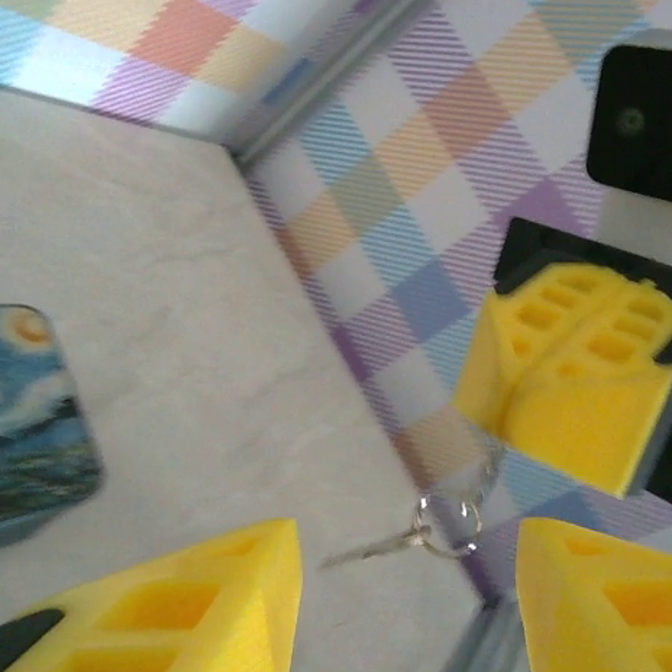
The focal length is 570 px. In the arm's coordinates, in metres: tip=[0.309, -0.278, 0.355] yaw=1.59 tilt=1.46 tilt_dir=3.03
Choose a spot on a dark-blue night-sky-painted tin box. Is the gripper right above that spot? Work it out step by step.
Dark-blue night-sky-painted tin box: at (25, 462)
Where the gripper would land: left of the image
Offset right in the image ≈ -0.022 m (measured parallel to the ground, though from here the point appears right of the landing spot)
Offset up in the image ≈ 0.151 m
Image right, in the arm's axes = (cos(yaw), sin(yaw)) = (cos(1.59), sin(1.59)) = (-0.019, 1.000)
Image up, in the arm's axes = (-sin(yaw), cos(yaw)) = (-1.000, -0.019)
Move = offset right × image right + offset up × image up = -0.022 × (-0.019, 1.000) + 0.151 × (-1.000, -0.019) = (-0.151, -0.025) m
New position = tip + move = (0.309, -0.278) + (-0.151, -0.025) = (0.158, -0.303) m
Distance to move = √((-0.151)² + (-0.025)²) = 0.153 m
Lined up (within 0.02 m)? 0.153 ≥ 0.02, so no
